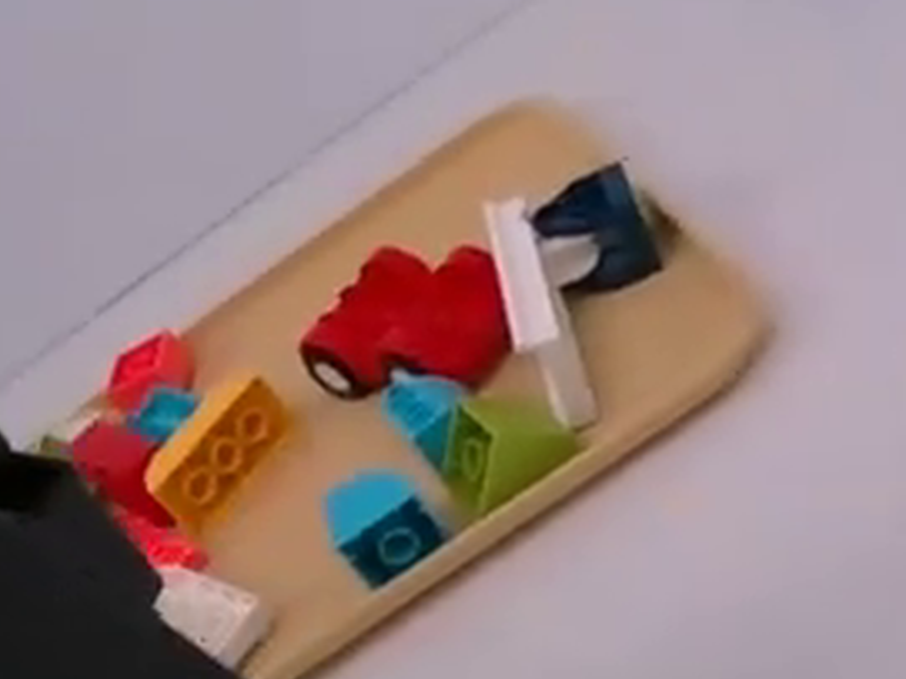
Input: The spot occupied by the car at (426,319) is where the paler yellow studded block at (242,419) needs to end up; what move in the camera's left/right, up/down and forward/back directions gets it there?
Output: 0.074 metres to the right, 0.036 metres up, 0.034 metres back
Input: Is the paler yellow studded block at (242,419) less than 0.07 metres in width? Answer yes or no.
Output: Yes
